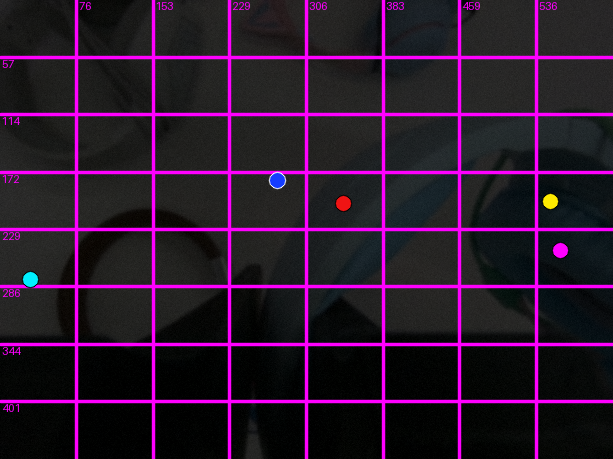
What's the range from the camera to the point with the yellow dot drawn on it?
14.5 centimetres
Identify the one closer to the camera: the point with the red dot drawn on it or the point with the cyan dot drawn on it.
the point with the red dot drawn on it
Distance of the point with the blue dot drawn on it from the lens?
40.3 centimetres
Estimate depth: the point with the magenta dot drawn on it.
14.7 centimetres
